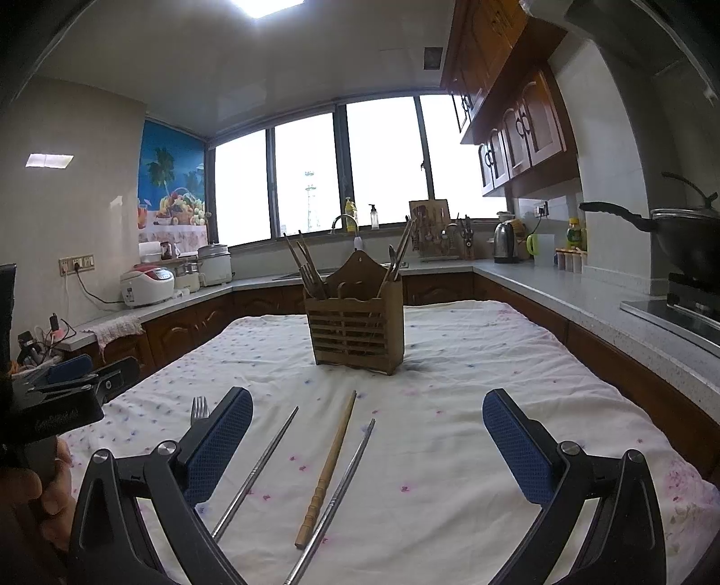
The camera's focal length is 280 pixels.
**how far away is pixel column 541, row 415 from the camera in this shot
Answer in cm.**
About 23.8 centimeters from the camera.

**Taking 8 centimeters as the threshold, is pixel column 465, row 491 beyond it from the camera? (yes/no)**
Yes.

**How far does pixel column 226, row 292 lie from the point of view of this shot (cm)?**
The camera is 149.7 centimeters from pixel column 226, row 292.

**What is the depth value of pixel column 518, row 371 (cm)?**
About 34.4 centimeters.

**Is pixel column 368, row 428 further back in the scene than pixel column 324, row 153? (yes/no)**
No.

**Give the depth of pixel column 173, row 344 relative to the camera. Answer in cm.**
It's 105.7 centimeters away.

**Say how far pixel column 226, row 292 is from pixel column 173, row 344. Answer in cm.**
51.6 centimeters or so.

